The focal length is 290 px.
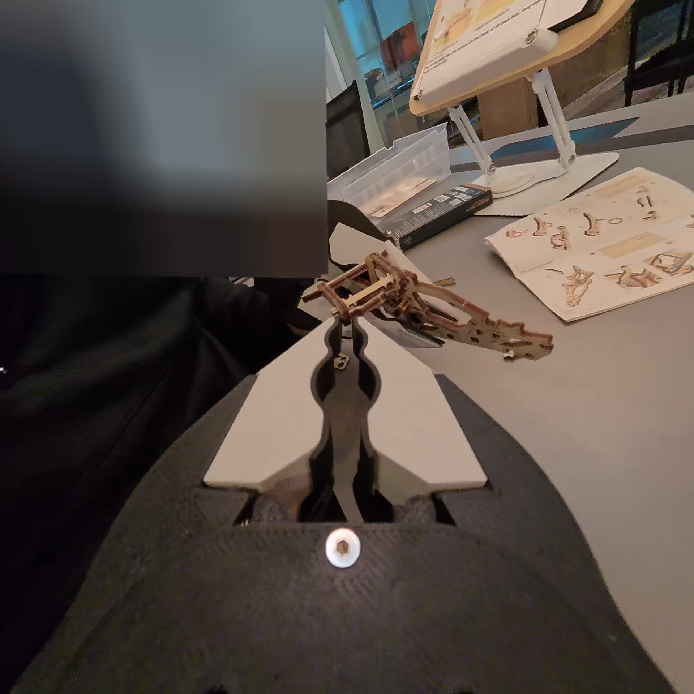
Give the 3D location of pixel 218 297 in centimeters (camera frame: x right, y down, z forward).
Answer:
(-16.0, -6.2, 36.4)

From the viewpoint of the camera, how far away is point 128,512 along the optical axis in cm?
5.8

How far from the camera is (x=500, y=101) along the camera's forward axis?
9.225 feet

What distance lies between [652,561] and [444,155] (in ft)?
2.438

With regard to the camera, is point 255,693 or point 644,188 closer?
point 255,693

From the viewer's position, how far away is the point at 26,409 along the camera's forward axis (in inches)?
6.65

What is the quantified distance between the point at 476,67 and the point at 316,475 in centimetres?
49.3

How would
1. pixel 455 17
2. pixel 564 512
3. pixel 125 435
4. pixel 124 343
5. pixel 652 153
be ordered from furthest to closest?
pixel 455 17, pixel 652 153, pixel 124 343, pixel 125 435, pixel 564 512

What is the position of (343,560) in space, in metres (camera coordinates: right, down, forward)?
(-0.001, 0.038, 0.051)

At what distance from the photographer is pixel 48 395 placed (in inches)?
7.10

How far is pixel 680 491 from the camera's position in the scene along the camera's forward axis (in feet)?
0.461

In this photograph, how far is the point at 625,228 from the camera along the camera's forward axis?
0.282 meters

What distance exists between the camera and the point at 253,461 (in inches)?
2.66

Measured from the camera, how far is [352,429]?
25.8 centimetres

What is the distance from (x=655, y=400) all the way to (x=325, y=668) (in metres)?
0.229

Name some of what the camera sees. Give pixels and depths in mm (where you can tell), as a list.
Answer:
- instruction sheet [600, 240]: 286 mm
- tilted board stand [488, 48]: 361 mm
- black box [439, 214]: 463 mm
- clear bin [405, 165]

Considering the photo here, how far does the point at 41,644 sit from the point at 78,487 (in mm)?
75

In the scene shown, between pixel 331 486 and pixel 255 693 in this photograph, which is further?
pixel 331 486
